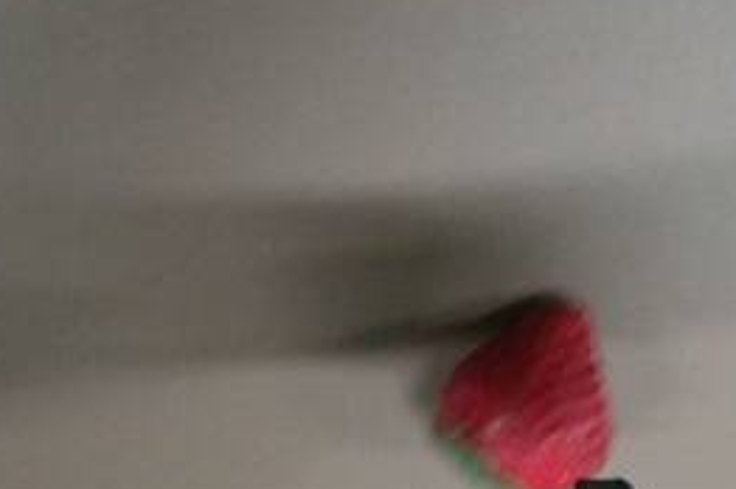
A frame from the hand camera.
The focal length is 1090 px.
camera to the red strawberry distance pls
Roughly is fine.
19 centimeters
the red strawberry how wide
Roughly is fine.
3 centimeters
